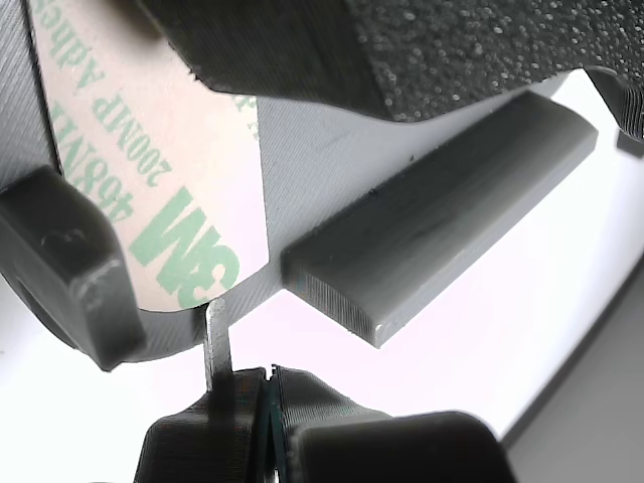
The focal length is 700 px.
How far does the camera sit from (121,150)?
0.079 meters

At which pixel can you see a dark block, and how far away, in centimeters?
(60, 262), 5.9 centimeters

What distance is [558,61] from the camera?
0.063 meters

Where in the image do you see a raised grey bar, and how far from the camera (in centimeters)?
(443,206), 12.8 centimeters

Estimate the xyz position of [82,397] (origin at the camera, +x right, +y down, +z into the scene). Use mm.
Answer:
(-63, 35, 159)

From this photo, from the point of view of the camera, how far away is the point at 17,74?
64 mm

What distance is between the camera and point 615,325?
0.807 metres

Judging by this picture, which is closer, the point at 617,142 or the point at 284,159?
the point at 284,159

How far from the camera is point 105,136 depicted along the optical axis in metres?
0.076

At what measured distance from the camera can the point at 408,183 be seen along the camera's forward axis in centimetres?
13.3

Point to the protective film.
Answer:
(152, 192)

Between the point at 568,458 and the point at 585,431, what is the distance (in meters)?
0.041

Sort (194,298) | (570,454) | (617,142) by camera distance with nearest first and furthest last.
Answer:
1. (194,298)
2. (617,142)
3. (570,454)

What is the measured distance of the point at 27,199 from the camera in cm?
6.7

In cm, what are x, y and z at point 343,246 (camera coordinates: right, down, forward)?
(0.2, -0.2, 11.8)

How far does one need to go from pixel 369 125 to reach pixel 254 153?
1.14 inches

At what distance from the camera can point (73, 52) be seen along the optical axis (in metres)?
0.067

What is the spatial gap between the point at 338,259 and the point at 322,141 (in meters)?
0.020

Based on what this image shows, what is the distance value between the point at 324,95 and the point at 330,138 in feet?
0.157

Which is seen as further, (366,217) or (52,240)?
(366,217)
